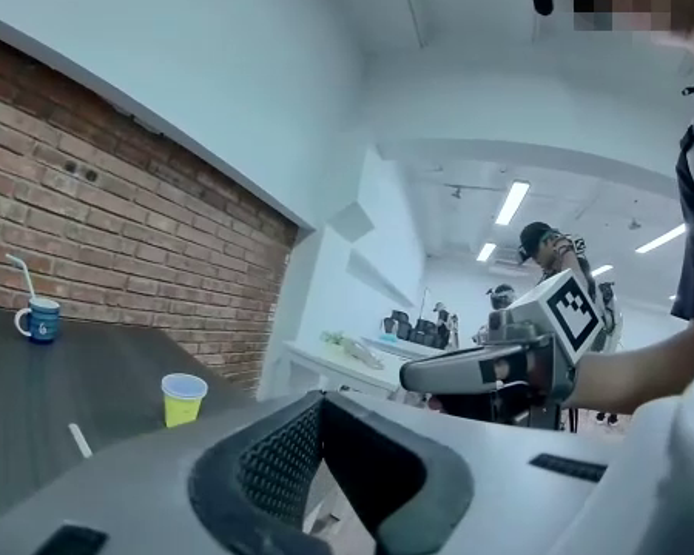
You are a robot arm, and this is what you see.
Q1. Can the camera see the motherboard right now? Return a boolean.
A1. False

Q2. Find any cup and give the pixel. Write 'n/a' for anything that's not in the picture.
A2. <184, 400>

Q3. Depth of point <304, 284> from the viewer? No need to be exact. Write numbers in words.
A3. One hundred thirty-four centimetres.

